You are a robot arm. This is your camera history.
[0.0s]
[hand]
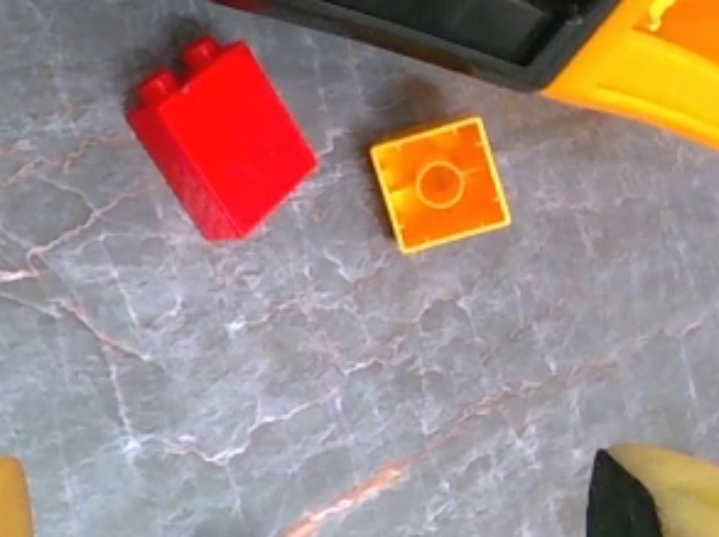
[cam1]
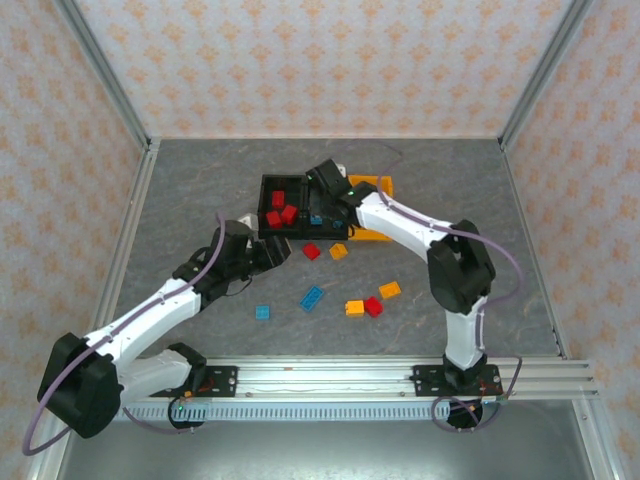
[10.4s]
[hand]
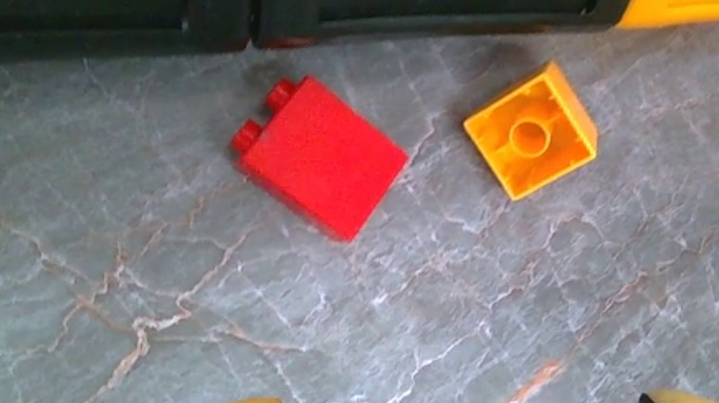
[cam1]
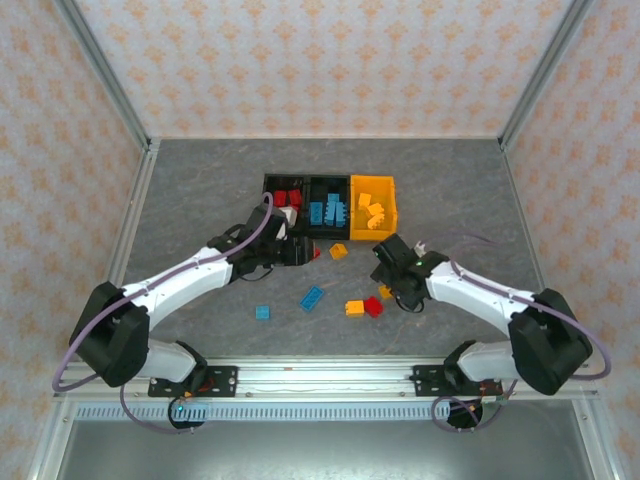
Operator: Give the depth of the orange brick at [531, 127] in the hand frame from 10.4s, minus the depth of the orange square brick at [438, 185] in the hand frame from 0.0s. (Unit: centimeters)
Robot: -5.9 cm
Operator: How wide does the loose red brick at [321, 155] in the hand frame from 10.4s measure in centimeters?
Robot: 3.9 cm
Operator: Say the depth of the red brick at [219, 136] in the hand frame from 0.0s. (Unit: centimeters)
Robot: 22.9 cm
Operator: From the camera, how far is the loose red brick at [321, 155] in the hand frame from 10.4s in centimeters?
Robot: 18.3 cm
